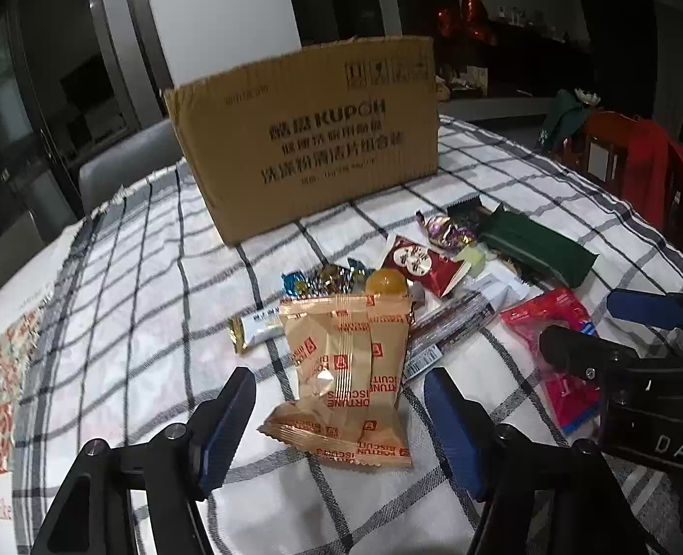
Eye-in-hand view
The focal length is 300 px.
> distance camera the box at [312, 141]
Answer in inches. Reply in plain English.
From the lens, the box at [312, 141] is about 9.1 in away.
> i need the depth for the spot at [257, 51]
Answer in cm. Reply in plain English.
From the viewpoint of this photo, the spot at [257, 51] is 102.7 cm away.
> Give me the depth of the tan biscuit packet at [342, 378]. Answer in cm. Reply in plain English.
From the lens, the tan biscuit packet at [342, 378] is about 11.8 cm away.
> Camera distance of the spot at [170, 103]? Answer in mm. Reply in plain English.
Measured from the camera, the spot at [170, 103] is 164 mm away.
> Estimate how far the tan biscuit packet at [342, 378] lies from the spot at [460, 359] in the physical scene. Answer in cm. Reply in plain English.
The actual distance between the spot at [460, 359] and the tan biscuit packet at [342, 378] is close to 7.3 cm.
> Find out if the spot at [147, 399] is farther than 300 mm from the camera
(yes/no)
No
